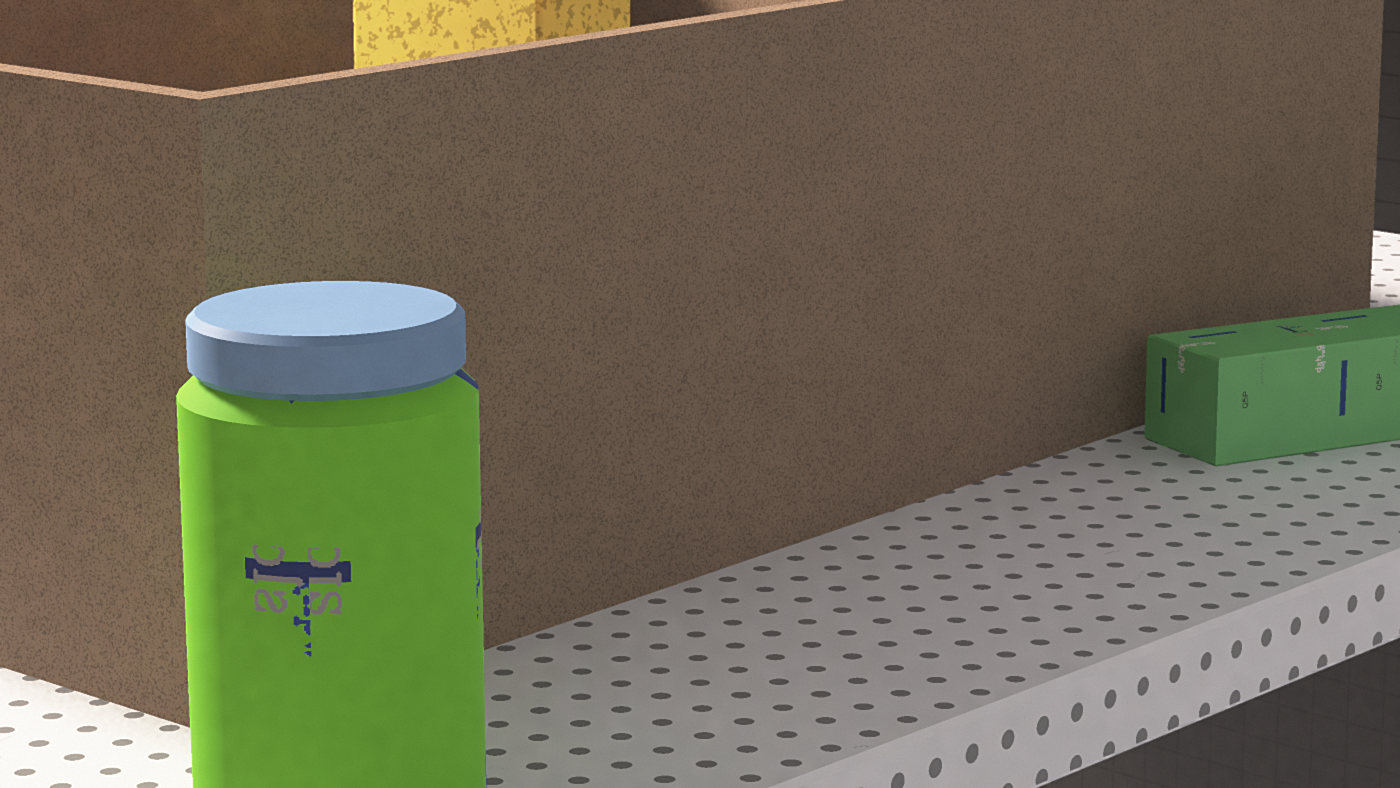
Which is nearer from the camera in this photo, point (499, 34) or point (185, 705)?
point (185, 705)

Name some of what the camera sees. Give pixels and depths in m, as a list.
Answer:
- jar (332, 539): 0.761 m

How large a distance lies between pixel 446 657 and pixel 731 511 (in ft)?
0.87

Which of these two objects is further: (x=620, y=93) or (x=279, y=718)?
(x=620, y=93)

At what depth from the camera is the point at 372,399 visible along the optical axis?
2.495 feet

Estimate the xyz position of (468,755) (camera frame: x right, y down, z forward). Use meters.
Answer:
(-0.055, 0.086, 0.795)

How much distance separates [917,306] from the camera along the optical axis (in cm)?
109.4

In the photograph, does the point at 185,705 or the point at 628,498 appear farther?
the point at 628,498

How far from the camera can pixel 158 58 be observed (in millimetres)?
1342

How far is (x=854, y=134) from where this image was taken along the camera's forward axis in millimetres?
1055

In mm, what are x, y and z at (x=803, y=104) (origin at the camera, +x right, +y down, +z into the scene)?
(32, -89, 1033)

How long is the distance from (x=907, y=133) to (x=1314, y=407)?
0.636 feet

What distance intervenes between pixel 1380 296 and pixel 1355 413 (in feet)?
0.86

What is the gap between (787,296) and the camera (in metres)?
1.04

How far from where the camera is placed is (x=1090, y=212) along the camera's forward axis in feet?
3.82

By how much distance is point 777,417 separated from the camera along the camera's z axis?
1047 mm

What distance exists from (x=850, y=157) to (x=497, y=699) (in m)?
0.23

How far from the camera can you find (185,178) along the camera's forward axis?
2.807ft
